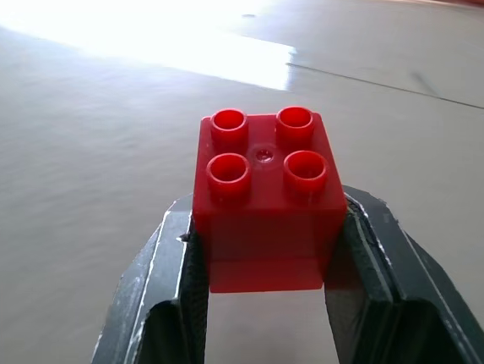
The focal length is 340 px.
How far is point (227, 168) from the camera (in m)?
0.074
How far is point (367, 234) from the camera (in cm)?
6.6
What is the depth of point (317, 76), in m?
0.220
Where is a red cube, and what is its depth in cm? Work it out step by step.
Location: (265, 204)
Opposite edges: (194, 202), (345, 196)
Size in pixels = sqrt((345 - 194)^2 + (202 - 196)^2) = 151 px
Physical size ≈ 3.2 cm
Depth = focal length * physical size / size in pixels = 340 * 3.2 / 151 = 7.2 cm
